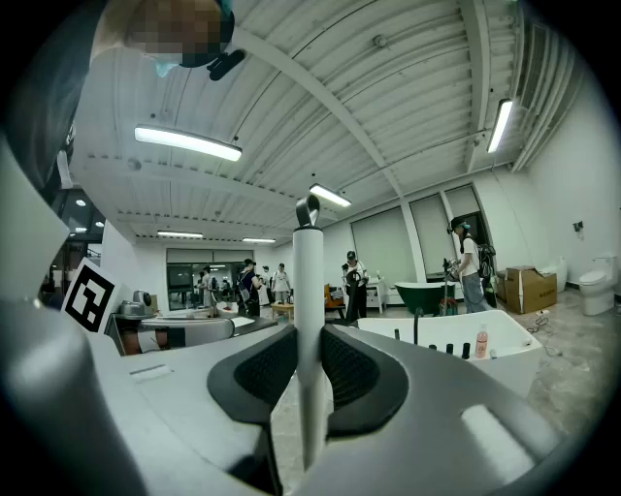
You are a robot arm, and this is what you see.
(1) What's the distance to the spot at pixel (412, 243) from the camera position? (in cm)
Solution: around 309.9 centimeters
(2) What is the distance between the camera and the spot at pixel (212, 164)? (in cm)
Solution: around 170.0 centimeters
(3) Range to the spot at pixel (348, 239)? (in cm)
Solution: around 435.6 centimeters
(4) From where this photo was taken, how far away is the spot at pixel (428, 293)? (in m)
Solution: around 2.269 meters
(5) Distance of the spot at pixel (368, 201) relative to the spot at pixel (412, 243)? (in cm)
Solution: around 159.4 centimeters
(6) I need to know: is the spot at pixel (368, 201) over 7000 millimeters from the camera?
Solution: nope
